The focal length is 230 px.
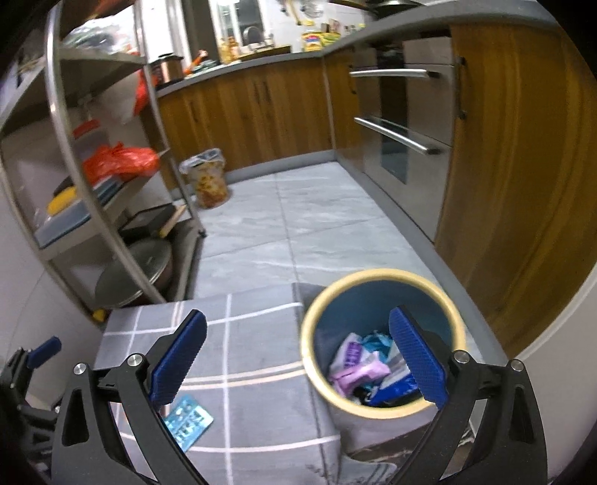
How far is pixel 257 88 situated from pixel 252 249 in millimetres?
987

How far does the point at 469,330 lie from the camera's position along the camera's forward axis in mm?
496

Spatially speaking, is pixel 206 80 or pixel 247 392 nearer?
pixel 247 392

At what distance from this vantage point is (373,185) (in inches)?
40.51

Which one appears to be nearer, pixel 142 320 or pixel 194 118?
pixel 142 320

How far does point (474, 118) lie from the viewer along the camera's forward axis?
32.4 centimetres

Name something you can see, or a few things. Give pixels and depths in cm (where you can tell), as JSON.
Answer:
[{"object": "light blue blister pack", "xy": [188, 420], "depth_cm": 25.1}, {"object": "steel oven", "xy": [403, 123], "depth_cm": 60.7}, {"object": "lined patterned bin", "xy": [207, 179], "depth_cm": 117.1}, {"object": "metal shelf rack", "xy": [66, 149]}, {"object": "grey checked mat", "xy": [258, 343], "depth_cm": 36.3}]

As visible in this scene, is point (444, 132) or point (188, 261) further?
point (188, 261)

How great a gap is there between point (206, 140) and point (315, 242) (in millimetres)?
1009

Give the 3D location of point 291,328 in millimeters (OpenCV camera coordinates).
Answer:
(-14, 141, 377)

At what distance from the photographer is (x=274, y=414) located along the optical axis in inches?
10.43

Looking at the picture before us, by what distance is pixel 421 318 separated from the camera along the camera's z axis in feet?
1.257

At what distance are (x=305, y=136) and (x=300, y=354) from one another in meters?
1.387

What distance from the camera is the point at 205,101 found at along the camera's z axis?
1115mm

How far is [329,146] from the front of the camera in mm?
1469

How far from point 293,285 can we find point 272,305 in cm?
5.7

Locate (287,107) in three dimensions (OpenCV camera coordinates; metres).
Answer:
(-0.076, -0.868, 1.246)

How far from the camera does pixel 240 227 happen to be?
1.085 metres
